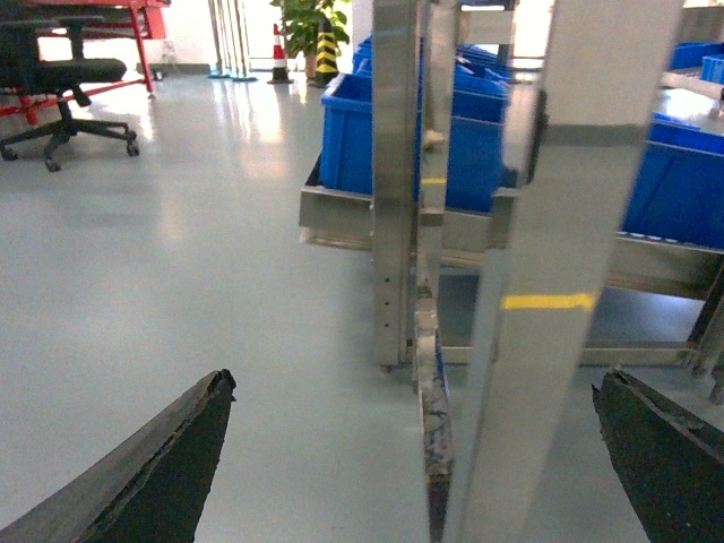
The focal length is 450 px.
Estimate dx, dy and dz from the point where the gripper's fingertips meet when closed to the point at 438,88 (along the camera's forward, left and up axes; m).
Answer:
(0.508, -0.083, 0.283)

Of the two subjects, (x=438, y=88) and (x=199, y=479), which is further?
(x=438, y=88)

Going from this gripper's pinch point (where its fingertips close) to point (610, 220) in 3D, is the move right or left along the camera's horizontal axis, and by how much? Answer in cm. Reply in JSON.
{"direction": "right", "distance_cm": 7.4}

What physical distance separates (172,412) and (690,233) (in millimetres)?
1037

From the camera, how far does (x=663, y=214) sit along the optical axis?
2.809 ft

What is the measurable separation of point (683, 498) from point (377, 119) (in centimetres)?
66.1

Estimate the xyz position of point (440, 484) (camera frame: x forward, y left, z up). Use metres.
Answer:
(0.495, -0.077, -0.222)

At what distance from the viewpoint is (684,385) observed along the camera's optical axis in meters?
0.914

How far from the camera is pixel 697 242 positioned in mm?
886

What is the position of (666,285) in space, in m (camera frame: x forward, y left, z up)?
(0.862, -0.567, -0.007)

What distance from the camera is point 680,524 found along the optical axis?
0.253 ft

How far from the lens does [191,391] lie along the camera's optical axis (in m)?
0.090

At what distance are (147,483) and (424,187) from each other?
63.7 cm

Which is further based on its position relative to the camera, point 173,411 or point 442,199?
point 442,199

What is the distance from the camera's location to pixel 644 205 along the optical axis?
2.779 ft

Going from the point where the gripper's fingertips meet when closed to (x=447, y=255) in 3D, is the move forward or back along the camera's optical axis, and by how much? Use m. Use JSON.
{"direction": "forward", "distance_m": 0.743}

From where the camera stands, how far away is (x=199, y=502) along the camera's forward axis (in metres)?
0.089

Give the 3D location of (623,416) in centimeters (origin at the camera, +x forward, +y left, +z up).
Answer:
(9.0, -5.0, -2.7)

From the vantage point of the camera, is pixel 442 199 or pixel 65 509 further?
pixel 442 199

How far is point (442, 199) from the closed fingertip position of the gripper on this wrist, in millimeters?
609

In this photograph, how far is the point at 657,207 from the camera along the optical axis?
2.786 feet

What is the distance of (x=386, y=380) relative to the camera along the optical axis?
2.983 ft

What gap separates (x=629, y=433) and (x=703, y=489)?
0.017 meters

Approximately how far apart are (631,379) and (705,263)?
3.067 feet

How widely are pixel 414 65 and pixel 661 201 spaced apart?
21.44 inches

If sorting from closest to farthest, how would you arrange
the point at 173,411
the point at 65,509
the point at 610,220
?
1. the point at 65,509
2. the point at 173,411
3. the point at 610,220

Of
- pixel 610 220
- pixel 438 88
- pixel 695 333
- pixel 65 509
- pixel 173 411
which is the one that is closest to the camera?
pixel 65 509
